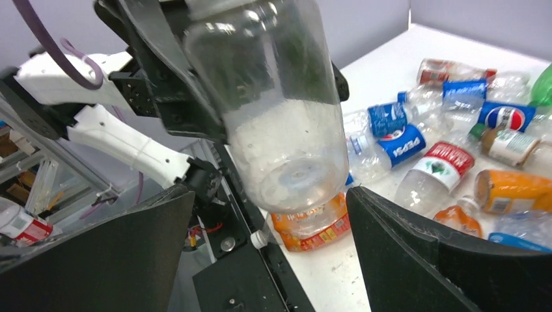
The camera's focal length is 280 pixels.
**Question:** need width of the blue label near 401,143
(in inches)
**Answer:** around 2.9in

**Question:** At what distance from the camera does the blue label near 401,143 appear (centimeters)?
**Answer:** around 52.3cm

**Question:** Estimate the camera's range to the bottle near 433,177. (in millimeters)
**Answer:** around 455mm

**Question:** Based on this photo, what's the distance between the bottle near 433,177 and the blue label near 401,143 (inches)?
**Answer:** around 3.6in

